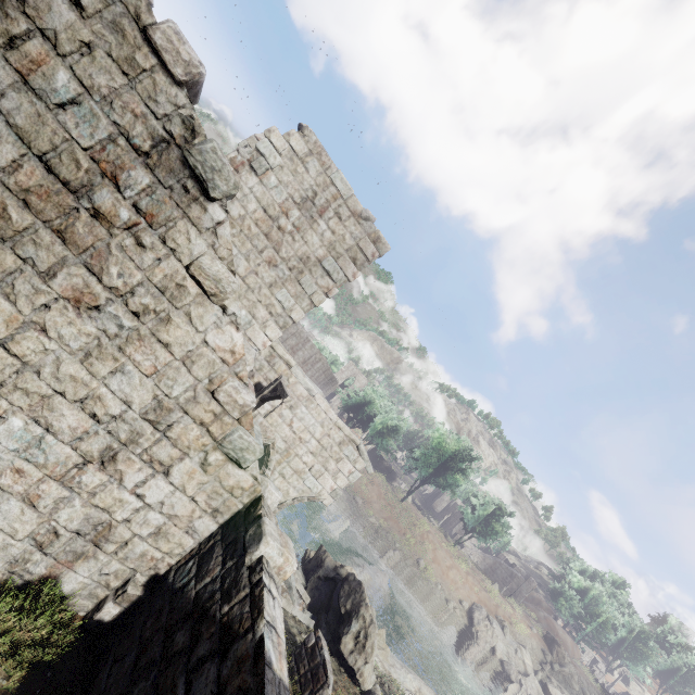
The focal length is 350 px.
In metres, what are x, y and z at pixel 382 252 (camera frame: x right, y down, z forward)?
(1.08, -2.92, 10.66)

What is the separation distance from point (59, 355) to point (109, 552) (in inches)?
129

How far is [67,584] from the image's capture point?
17.8 ft

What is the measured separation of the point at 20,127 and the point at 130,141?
111cm

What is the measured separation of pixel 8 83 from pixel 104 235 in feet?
5.76

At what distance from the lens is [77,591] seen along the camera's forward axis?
17.7ft

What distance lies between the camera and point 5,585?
4914mm

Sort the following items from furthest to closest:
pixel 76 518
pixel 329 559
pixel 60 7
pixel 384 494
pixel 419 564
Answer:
pixel 384 494 > pixel 419 564 > pixel 329 559 > pixel 76 518 > pixel 60 7

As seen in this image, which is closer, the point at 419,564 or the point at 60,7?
the point at 60,7

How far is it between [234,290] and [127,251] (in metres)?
1.43

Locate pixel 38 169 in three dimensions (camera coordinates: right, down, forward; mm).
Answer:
(-3692, -2122, 4152)

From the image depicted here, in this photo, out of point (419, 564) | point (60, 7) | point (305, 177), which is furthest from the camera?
point (419, 564)

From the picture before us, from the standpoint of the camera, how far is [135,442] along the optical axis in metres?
5.26

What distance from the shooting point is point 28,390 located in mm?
4617

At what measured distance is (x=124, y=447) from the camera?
522cm

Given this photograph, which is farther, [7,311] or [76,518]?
[76,518]

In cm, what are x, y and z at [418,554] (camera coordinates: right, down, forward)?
(840, 2443, 4103)

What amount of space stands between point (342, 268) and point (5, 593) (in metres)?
9.25

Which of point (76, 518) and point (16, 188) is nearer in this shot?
point (16, 188)

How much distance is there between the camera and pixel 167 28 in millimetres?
4273

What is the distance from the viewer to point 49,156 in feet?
13.6

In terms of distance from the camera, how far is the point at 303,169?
32.2 feet

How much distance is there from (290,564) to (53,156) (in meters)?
6.26
